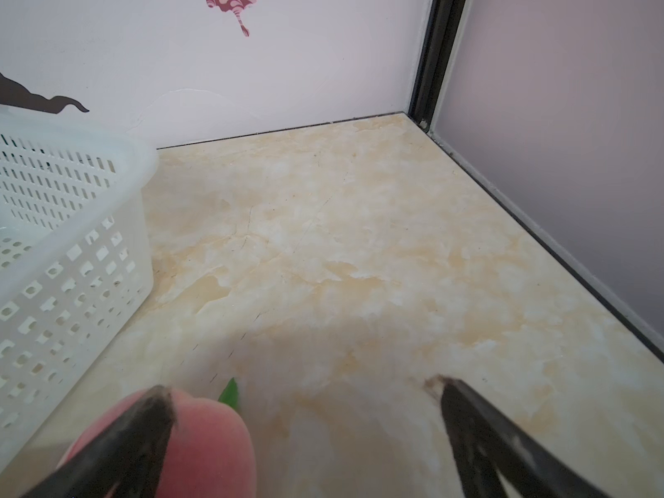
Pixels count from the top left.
**How far is pixel x=296, y=233 from me, looking through this camera?
(1) 47.6 centimetres (2) 26.4 centimetres**
(2) 26.4 centimetres

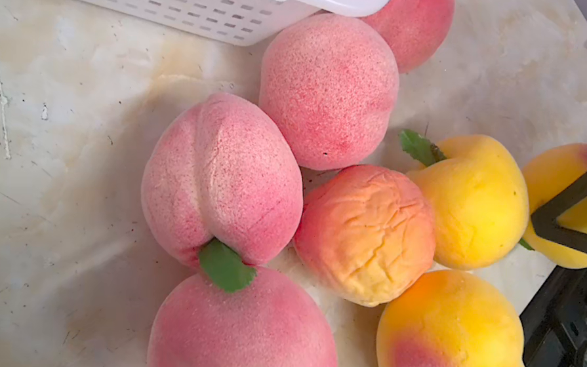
**How far is pixel x=368, y=231 from me, looking through this camera?
(1) 21.6 centimetres (2) 37.5 centimetres**
(1) 21.6 centimetres

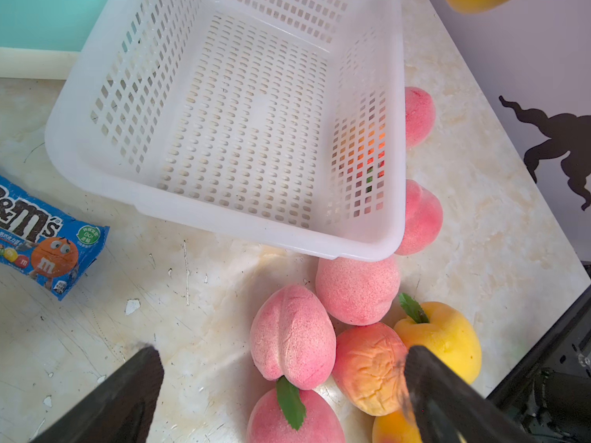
**How far is pixel x=168, y=318 from me, looking through this camera?
(1) 23.5 centimetres (2) 40.4 centimetres (3) 13.7 centimetres**
(1) 23.5 centimetres

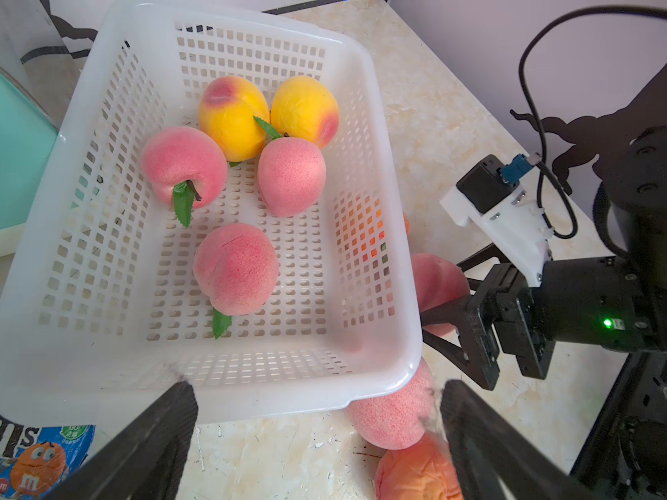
**How far is pixel x=439, y=33 from me, looking through this camera?
(1) 92.4 centimetres (2) 37.4 centimetres (3) 58.8 centimetres**
(3) 58.8 centimetres

